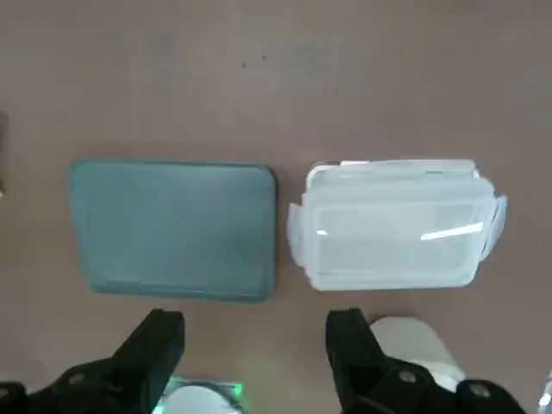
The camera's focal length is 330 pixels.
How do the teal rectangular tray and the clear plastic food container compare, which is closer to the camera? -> The clear plastic food container
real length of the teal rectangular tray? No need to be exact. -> Approximately 14 inches
